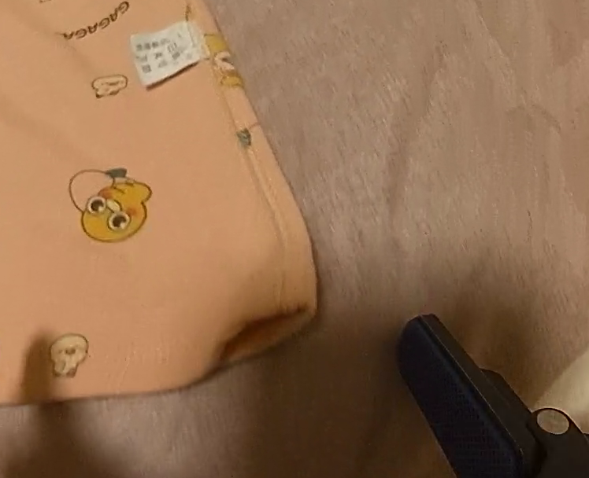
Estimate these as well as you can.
Is the point at (162, 258) nearer the camera than the point at (59, 108), or is it the reverse? Reply in plain English.
It looks like the point at (162, 258) is nearer.
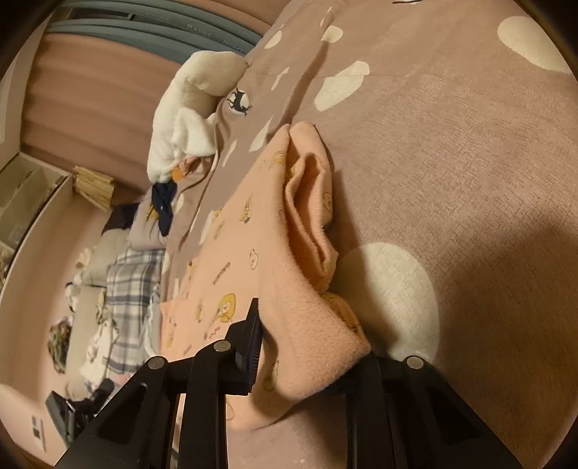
Is the point at (336, 233) nearer the camera than the point at (393, 222), or is it the reverse? Reply in plain English.
It looks like the point at (393, 222) is nearer.
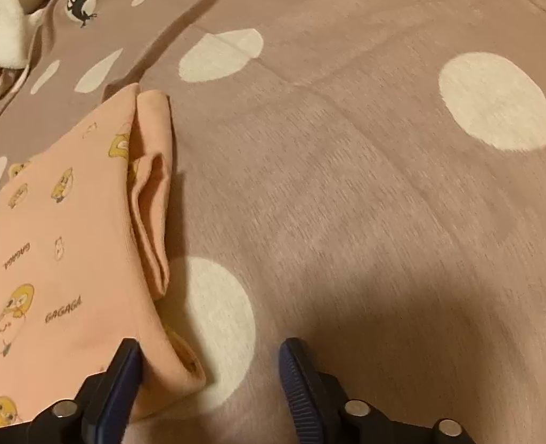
Is the point at (71, 33) nearer the camera than the point at (415, 131), or is it the reverse? Reply in plain English.
It looks like the point at (415, 131) is nearer.
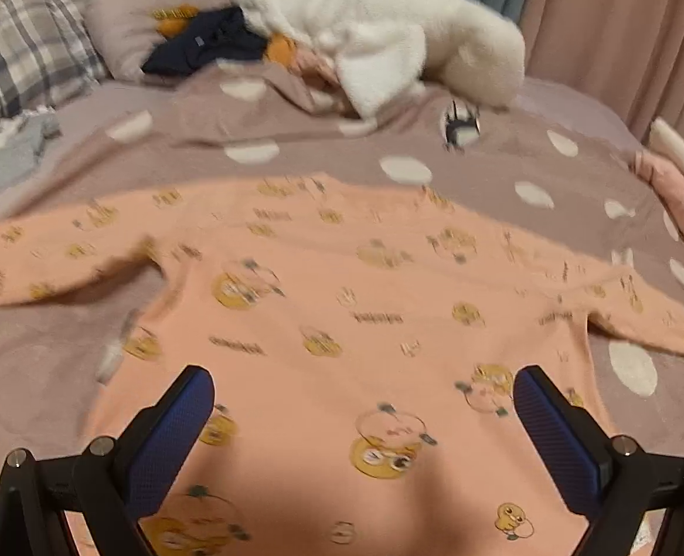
Is the point at (178, 253) nearer the camera than the point at (428, 511), or is it the reverse? Reply in plain English.
It looks like the point at (428, 511) is nearer.
